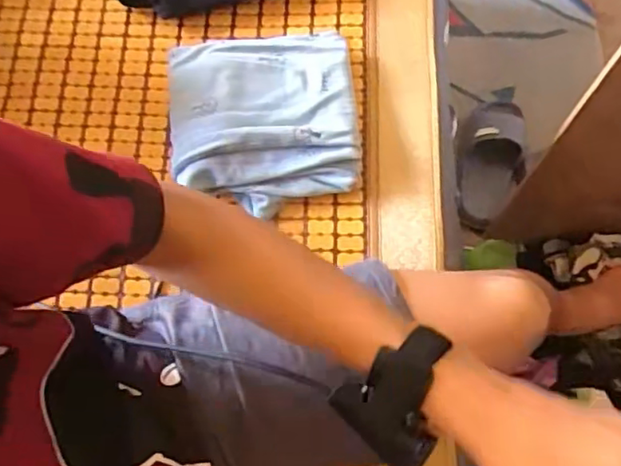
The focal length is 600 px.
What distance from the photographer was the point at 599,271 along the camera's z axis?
3.323 feet

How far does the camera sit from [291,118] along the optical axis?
0.67m

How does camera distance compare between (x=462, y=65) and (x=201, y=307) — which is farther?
(x=462, y=65)

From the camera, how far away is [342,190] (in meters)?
0.66

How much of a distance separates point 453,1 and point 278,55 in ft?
3.16

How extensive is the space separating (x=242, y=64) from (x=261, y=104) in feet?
0.23

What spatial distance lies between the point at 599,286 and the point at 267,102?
2.177 ft

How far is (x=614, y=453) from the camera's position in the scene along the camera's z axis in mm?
319

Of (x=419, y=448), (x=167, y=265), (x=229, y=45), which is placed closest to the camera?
(x=419, y=448)

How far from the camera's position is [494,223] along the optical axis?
122.8cm

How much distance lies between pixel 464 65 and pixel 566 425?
1238 mm

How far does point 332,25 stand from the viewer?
0.77m

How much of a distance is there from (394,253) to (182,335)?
254 mm

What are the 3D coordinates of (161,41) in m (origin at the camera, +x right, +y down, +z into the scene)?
(-0.189, -0.244, 0.765)

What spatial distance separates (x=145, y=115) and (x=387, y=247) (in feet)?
1.10

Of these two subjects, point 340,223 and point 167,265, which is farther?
point 340,223

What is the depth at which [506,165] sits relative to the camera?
4.173 ft

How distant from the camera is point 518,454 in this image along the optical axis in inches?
12.80

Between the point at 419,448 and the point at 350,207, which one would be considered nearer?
the point at 419,448

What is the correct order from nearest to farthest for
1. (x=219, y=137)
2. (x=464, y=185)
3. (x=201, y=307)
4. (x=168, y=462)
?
(x=168, y=462)
(x=201, y=307)
(x=219, y=137)
(x=464, y=185)

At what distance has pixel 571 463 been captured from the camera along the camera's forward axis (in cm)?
31.7

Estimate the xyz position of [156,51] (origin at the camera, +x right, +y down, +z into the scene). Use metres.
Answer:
(-0.196, -0.231, 0.767)

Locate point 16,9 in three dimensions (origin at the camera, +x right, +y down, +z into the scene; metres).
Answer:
(-0.379, -0.288, 0.777)
